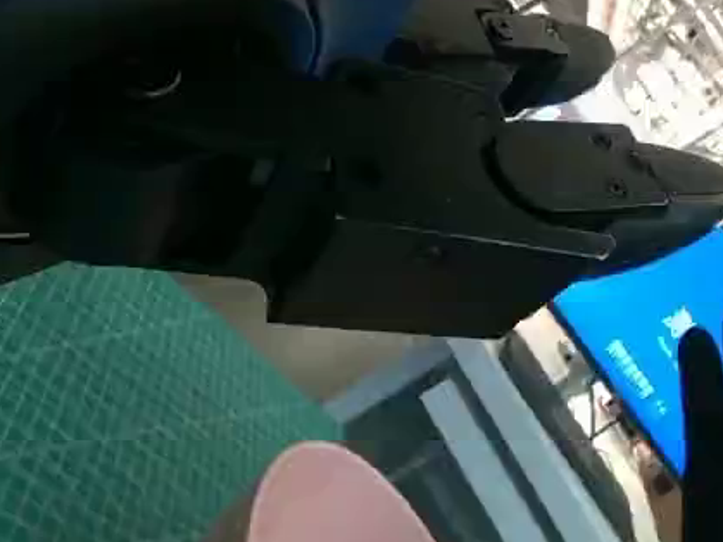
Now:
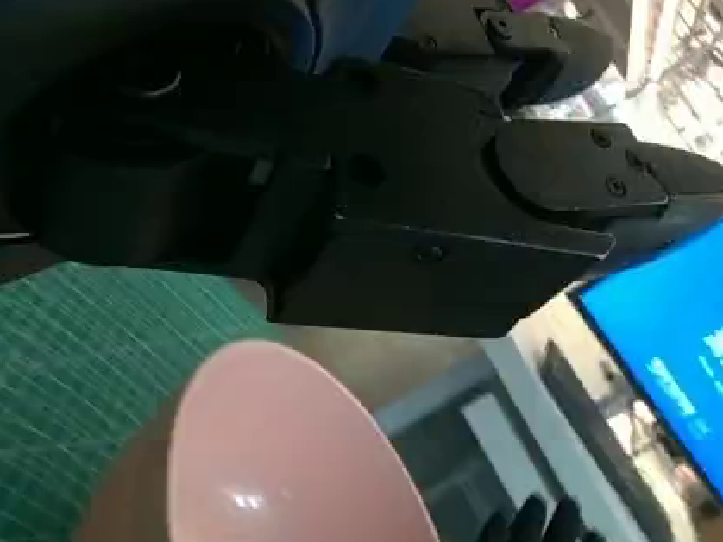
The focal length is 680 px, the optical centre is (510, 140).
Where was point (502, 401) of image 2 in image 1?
[461, 386]
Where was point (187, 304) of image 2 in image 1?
[119, 297]
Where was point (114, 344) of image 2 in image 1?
[31, 345]
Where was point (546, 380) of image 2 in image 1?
[506, 366]
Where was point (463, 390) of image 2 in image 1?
[421, 375]
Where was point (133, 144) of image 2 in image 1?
on the gripper
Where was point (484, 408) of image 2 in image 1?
[443, 393]
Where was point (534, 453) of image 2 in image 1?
[493, 438]
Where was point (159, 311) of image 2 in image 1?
[86, 306]
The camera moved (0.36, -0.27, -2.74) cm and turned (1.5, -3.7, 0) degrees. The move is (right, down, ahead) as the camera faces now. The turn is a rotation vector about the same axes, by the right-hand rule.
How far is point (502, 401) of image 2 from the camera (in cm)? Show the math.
Match in image 1: (461, 386)
Lens distortion: small
With the camera's turn undone = (461, 386) rotated by (-1.5, 3.7, 0) degrees = (505, 406)
Disparity in y = 406 - 401 = 5 px, too small to triangulate
Depth ~ 112.6 cm
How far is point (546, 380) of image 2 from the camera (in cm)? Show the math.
Match in image 1: (506, 366)
Lens distortion: small
With the camera's turn undone = (506, 366) rotated by (-1.5, 3.7, 0) degrees = (550, 386)
Disparity in y = 386 - 380 = 6 px, too small to triangulate
Depth ~ 113.0 cm
